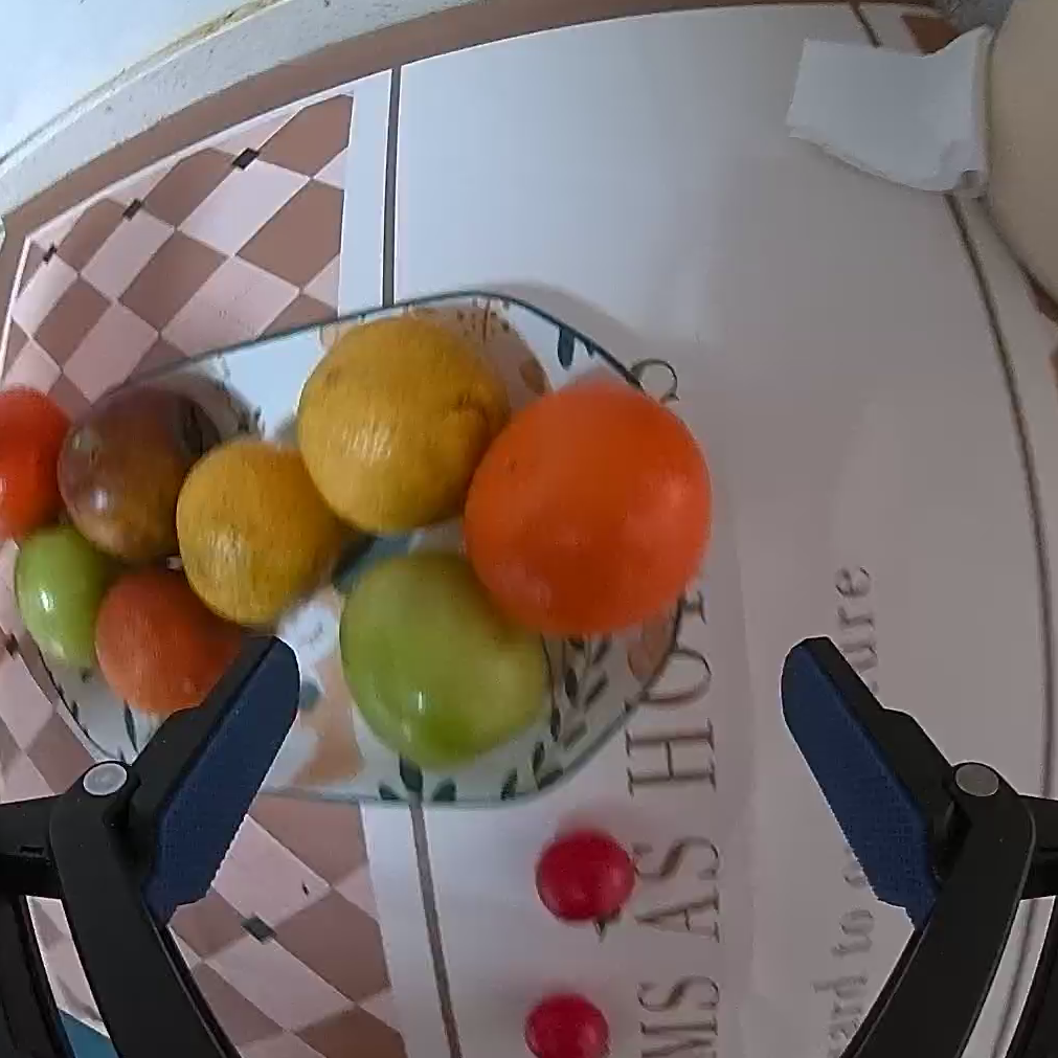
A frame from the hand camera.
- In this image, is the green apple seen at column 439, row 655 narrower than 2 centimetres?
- nope
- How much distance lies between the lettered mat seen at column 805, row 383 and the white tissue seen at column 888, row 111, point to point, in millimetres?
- 124 millimetres
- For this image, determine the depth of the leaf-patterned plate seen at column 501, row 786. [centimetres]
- 17 centimetres
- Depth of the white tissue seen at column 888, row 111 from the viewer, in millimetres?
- 200 millimetres
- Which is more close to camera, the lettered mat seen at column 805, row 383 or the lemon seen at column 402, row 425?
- the lemon
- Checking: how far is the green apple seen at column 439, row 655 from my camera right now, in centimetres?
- 15 centimetres
